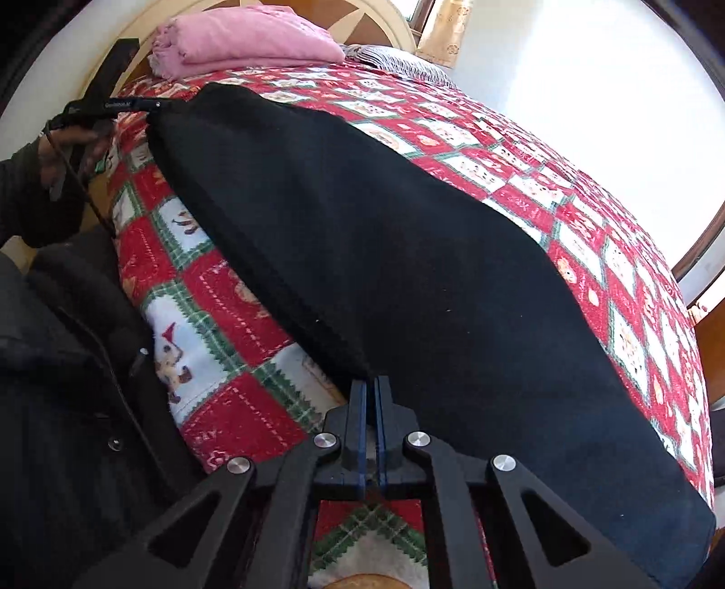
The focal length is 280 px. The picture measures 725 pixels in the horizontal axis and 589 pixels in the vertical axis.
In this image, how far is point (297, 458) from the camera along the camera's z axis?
0.220 ft

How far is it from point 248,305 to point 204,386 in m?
0.049

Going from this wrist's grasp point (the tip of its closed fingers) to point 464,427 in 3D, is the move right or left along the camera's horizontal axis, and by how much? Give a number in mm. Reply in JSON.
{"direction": "right", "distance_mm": 43}

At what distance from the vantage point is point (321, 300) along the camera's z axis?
13.2 centimetres

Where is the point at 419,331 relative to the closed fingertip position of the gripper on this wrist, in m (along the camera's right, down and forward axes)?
(0.025, -0.027, 0.002)

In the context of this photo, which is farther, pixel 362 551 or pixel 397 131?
pixel 397 131

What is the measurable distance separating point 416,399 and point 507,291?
3.42 inches

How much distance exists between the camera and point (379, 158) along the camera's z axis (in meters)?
0.192

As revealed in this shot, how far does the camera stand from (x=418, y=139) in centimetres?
30.6

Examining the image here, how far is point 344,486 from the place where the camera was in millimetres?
63

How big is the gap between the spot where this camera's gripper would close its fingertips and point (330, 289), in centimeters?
5.1

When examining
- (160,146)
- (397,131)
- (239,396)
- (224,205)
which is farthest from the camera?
(397,131)

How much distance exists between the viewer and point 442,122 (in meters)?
0.417

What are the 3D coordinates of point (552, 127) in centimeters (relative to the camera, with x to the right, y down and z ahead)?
(145.3, -143.0, 143.5)

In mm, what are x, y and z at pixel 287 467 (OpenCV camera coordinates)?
(-20, 41, 63)

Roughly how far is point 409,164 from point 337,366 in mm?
167

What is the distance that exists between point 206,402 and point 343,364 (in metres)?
0.070

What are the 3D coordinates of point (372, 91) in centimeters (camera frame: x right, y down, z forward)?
(1.6, -47.3, 46.2)

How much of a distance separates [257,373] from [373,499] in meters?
0.079

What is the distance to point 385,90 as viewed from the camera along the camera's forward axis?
1.643 ft

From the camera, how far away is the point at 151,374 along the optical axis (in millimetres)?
117

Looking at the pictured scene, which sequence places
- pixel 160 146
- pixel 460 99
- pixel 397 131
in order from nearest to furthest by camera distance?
pixel 160 146, pixel 397 131, pixel 460 99

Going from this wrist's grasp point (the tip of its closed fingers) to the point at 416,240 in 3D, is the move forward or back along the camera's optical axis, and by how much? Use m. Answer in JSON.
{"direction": "forward", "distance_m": 0.028}

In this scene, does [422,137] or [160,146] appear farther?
[422,137]

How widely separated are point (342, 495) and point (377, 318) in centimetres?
8.4

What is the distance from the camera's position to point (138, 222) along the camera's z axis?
0.542 ft
